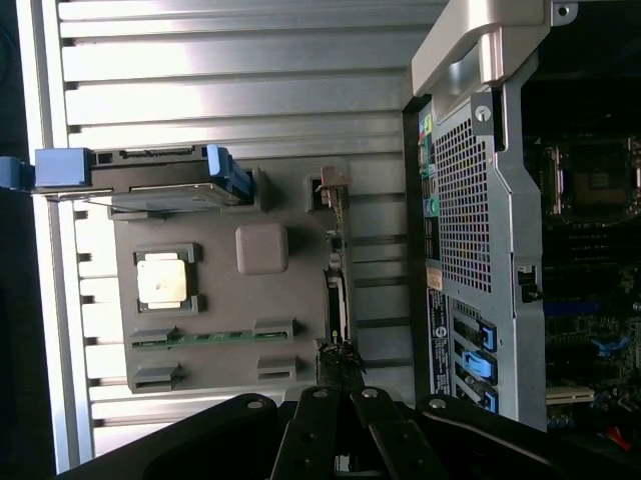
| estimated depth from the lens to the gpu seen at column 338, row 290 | 293 millimetres |
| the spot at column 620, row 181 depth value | 359 millimetres |
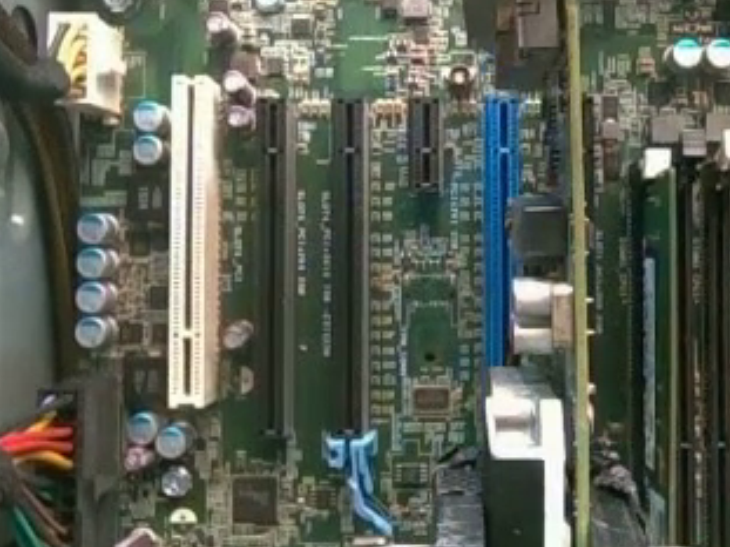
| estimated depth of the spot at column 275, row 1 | 255 millimetres |
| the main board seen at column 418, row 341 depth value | 254 millimetres |
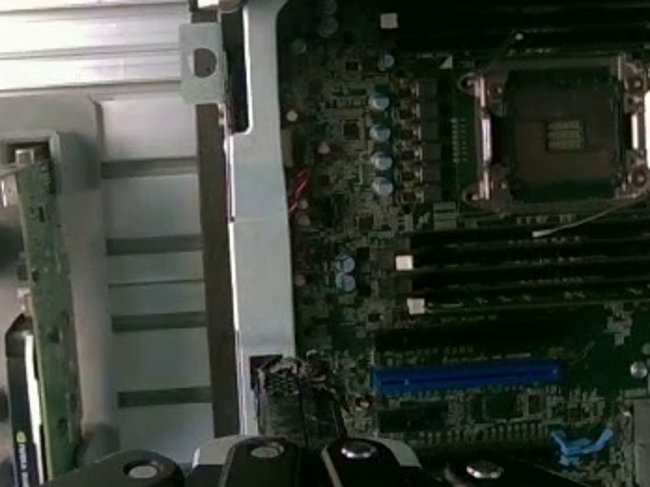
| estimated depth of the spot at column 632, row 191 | 375 millimetres |
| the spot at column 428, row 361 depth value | 378 millimetres |
